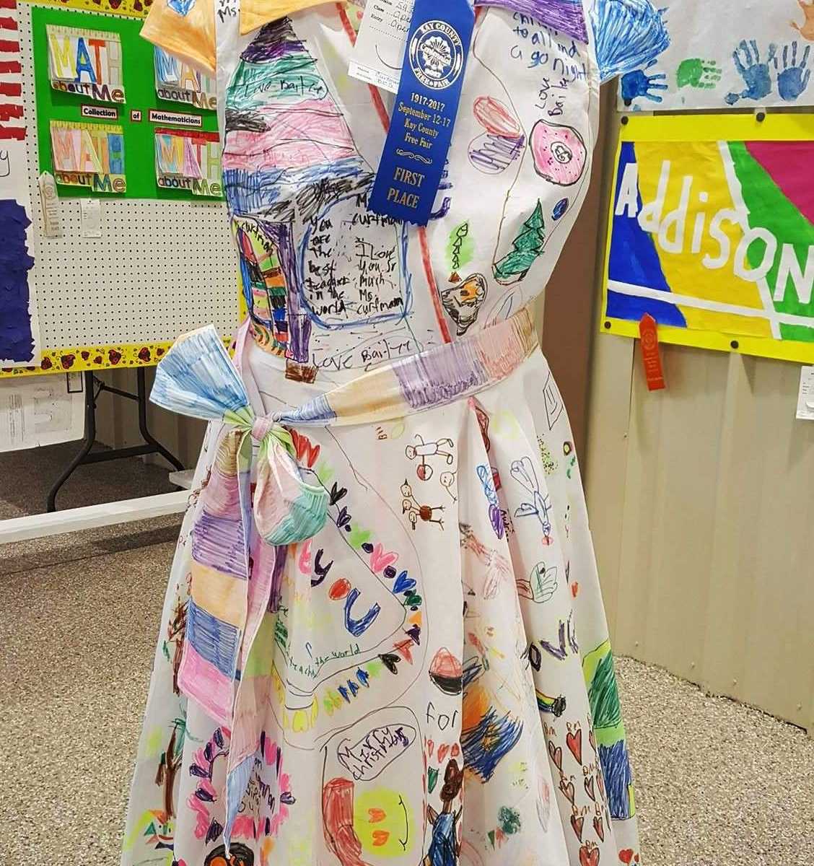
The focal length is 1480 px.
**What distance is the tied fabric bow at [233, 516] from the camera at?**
Around 1.354 m.

